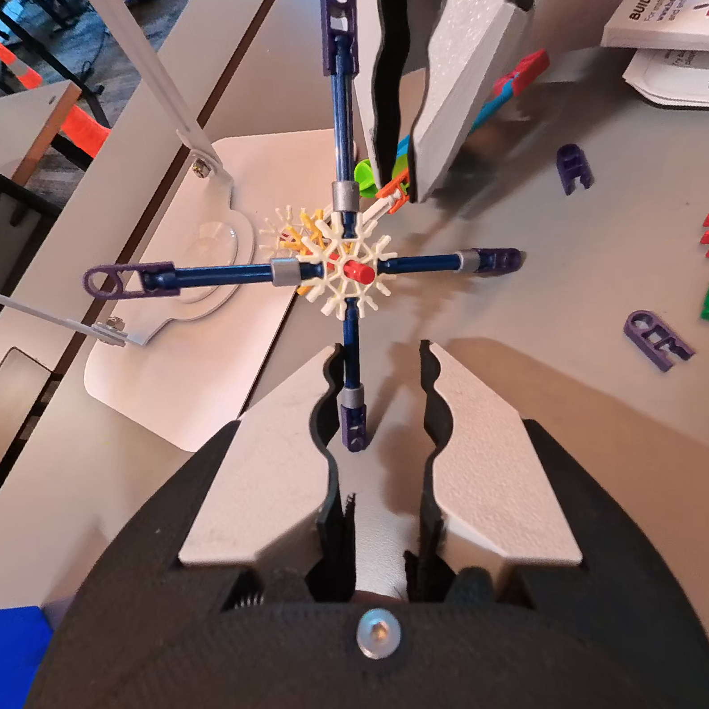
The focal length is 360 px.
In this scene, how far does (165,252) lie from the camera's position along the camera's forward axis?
295mm

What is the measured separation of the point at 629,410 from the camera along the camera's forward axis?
121 millimetres

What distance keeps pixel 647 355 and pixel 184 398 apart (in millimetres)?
236

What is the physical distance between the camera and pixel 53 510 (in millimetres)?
252

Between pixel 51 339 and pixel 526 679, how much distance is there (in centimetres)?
41.4

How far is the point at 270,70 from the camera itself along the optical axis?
334 millimetres

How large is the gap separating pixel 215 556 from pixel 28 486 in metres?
0.305

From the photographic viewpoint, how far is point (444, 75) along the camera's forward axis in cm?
12.4

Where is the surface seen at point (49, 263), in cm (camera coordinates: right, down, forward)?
(-30.1, -8.6, 39.9)

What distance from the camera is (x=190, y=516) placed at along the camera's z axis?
0.070 m

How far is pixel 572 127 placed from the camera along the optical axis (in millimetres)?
176

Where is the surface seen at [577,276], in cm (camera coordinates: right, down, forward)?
(9.6, -3.2, 14.8)

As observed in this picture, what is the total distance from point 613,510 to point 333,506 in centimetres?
5.5

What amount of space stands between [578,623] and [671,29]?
0.214 meters

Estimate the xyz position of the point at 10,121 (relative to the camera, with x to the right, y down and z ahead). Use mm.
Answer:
(-1184, -795, 1446)

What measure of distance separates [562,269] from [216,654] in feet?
0.559

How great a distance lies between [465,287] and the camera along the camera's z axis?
171 mm

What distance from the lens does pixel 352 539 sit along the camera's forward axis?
150mm
